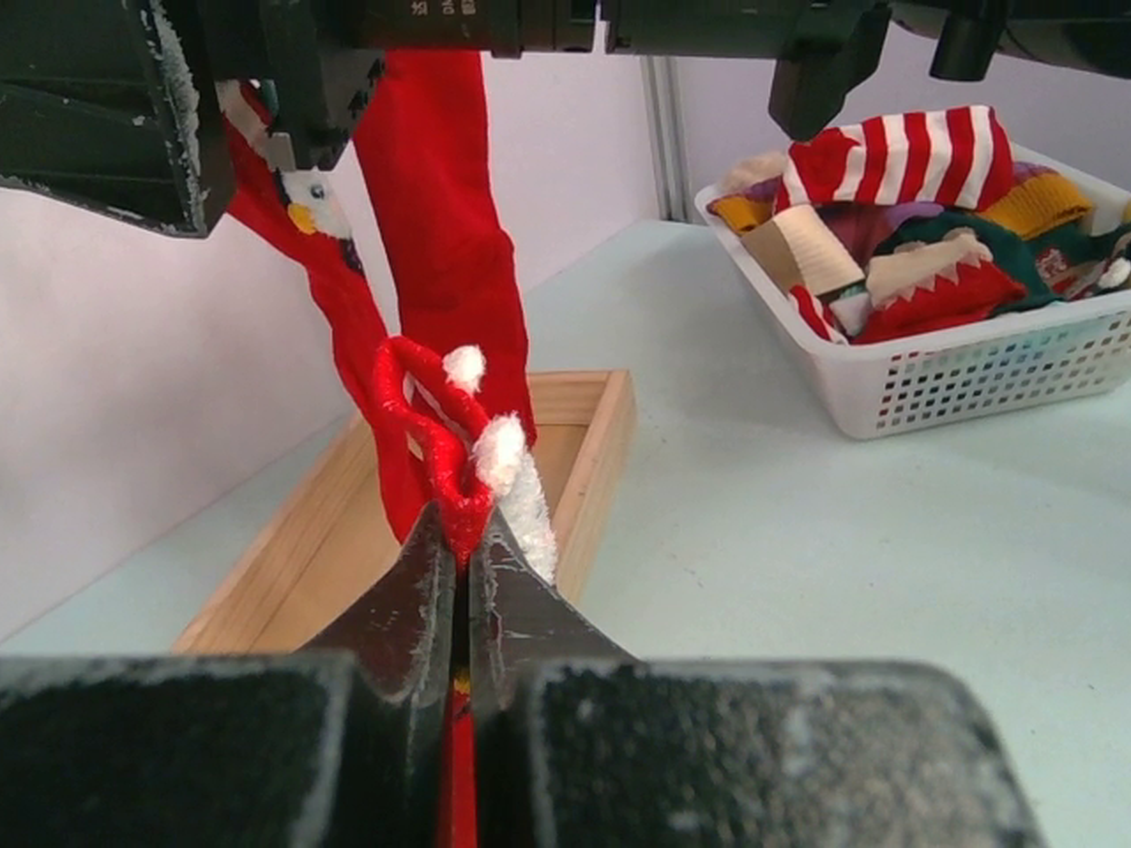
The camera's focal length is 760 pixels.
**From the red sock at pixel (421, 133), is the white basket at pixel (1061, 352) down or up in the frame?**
Down

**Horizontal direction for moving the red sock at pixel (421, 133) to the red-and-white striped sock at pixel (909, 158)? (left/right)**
Right

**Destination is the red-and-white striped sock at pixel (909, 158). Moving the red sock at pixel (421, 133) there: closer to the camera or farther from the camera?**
Farther

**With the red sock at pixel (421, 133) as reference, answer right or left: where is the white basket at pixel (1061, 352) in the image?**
Right

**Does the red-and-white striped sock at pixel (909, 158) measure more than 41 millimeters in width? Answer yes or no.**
Yes

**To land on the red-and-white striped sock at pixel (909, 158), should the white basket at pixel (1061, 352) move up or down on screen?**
Up

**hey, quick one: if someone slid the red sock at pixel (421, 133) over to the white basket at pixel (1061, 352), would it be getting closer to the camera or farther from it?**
Farther

